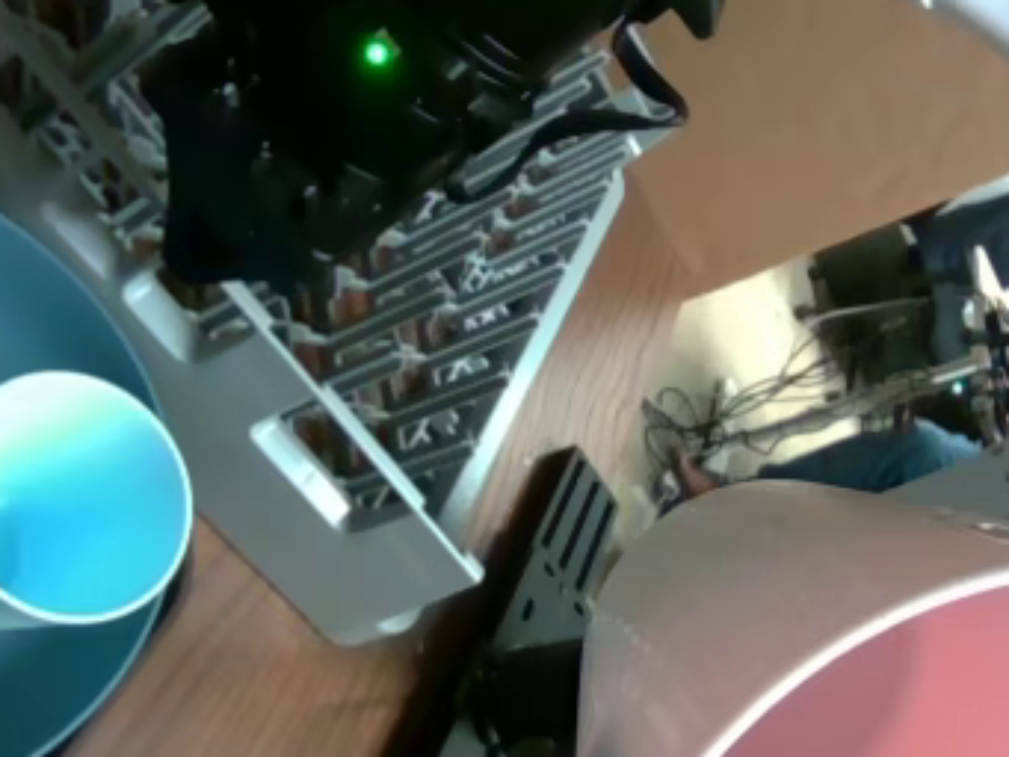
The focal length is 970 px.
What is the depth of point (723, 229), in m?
0.917
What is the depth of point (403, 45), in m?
0.232
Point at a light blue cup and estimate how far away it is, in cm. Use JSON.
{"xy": [22, 533], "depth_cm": 33.3}
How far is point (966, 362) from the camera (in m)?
3.000
